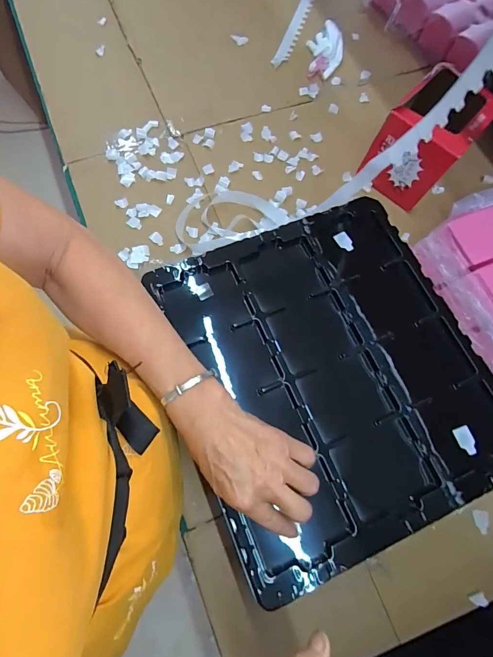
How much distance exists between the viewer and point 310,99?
73.2cm

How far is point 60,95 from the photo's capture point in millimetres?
1088

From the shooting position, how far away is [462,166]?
2.252ft

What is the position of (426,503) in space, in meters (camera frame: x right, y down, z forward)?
(0.185, 0.178, 0.399)

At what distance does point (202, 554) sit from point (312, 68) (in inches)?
35.08

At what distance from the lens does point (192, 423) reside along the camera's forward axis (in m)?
0.340

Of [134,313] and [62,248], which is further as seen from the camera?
[134,313]

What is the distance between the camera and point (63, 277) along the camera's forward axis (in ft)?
0.991

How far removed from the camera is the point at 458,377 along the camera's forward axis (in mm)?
438

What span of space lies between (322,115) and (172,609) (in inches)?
52.66

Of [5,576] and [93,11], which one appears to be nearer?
[5,576]

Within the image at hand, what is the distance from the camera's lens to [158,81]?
40.07 inches

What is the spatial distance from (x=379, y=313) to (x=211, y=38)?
2.875 ft

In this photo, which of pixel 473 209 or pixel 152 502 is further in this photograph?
pixel 473 209

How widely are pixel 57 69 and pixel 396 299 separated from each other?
3.934 ft

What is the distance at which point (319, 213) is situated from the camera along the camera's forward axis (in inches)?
19.44

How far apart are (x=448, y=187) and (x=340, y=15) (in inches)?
19.33

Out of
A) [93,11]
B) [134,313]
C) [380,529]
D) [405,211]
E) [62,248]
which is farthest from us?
[93,11]

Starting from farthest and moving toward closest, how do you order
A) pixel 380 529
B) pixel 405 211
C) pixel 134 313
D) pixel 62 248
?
pixel 405 211 → pixel 380 529 → pixel 134 313 → pixel 62 248

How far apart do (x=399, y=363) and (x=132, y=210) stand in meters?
0.477

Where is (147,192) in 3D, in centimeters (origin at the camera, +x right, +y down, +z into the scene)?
(-17.5, -24.1, 62.9)

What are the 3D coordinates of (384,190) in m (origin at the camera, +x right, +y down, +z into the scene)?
(0.248, -0.253, 0.659)

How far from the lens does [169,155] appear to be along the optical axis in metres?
0.656
